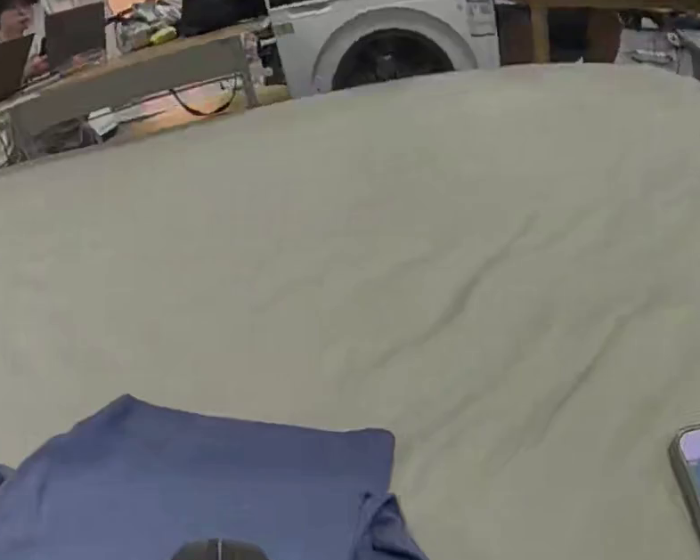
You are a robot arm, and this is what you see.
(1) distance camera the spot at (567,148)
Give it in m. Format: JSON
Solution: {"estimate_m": 0.570}
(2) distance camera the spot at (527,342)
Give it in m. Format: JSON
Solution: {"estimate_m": 0.307}
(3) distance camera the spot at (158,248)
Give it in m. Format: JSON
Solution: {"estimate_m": 0.488}
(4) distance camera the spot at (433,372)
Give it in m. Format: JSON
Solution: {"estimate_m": 0.296}
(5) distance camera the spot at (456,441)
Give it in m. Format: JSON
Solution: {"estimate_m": 0.251}
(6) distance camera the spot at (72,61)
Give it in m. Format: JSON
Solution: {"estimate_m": 1.283}
